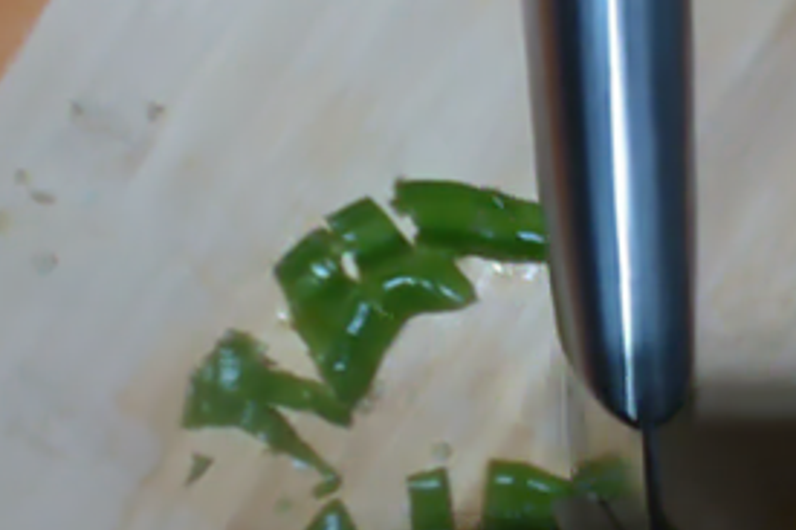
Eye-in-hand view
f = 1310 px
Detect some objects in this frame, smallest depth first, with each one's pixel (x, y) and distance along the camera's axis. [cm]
1. chopped green pepper: [455, 218]; 26.8 cm
2. chopped green pepper: [415, 282]; 26.8 cm
3. chopped green pepper: [348, 337]; 26.9 cm
4. chopped green pepper: [366, 230]; 26.9 cm
5. chopped green pepper: [238, 366]; 27.2 cm
6. chopped green pepper: [230, 389]; 27.2 cm

